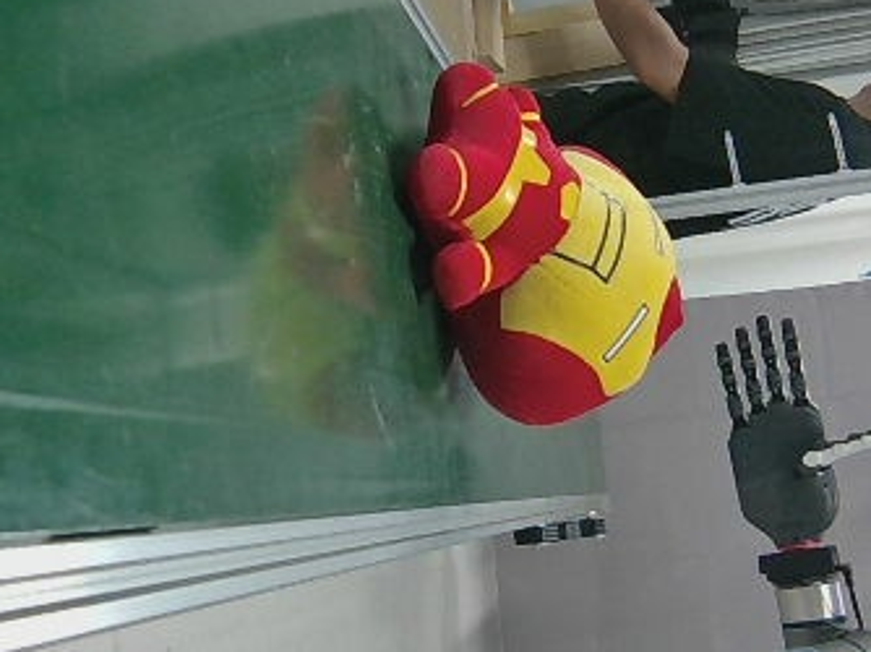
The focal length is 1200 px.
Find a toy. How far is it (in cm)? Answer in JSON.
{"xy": [559, 293], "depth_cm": 59.6}
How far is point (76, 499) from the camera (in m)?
0.233
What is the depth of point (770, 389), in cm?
144.2
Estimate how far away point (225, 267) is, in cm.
32.3
